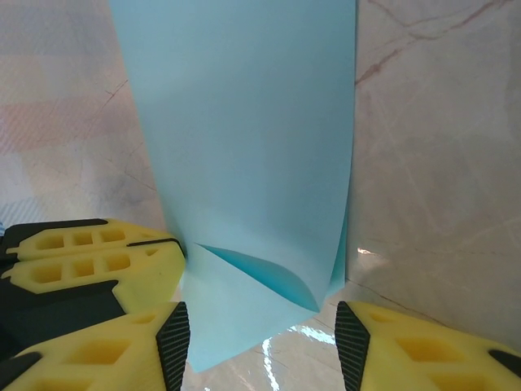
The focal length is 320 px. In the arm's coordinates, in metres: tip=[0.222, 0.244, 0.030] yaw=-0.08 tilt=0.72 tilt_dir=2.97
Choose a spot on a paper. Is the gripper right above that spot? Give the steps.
Paper: at (242, 85)
Spot straight below the gripper: (303, 281)
Error right in the picture: about -0.024 m
Error up in the picture: about 0.061 m
Picture right, in the arm's axes = (cos(yaw), sin(yaw)) = (cos(-0.08), sin(-0.08)) = (0.997, -0.080)
Picture up, in the arm's axes = (-sin(yaw), cos(yaw)) = (0.080, 0.997)
Move = error right * picture right + error up * picture up = -0.024 * (0.997, -0.080) + 0.061 * (0.080, 0.997) = (-0.019, 0.063) m
New position = tip + move = (0.222, 0.244) + (-0.019, 0.063) = (0.203, 0.307) m
Length of the move = sqrt((-0.019)^2 + 0.063^2) = 0.066 m
Lined up (within 0.02 m)? 0.066 >= 0.02, so no
